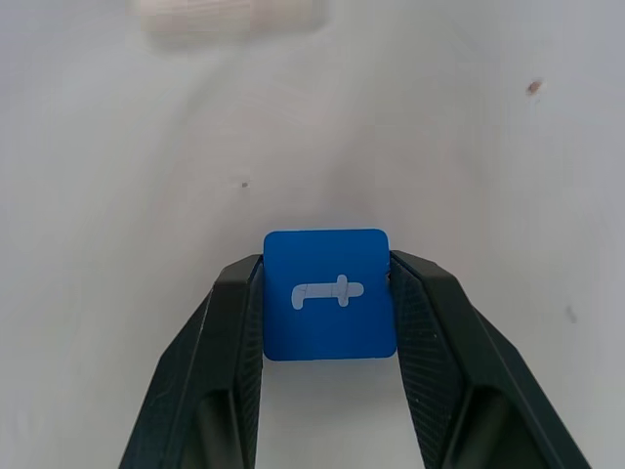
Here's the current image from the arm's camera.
Q1. depth of the point at (306, 161)
A1. ~11.7cm

Q2. How far is the point at (170, 138) from me, looking through this camera?
A2. ~11.7cm

Q3. Which is further off, the point at (328, 313) or the point at (360, 182)?
A3. the point at (360, 182)

Q4. Is the point at (194, 330) or is the point at (544, 82) the farther one from the camera?
A4. the point at (544, 82)

Q5. What distance is the point at (253, 413) from the camera at?
A5. ~7.2cm

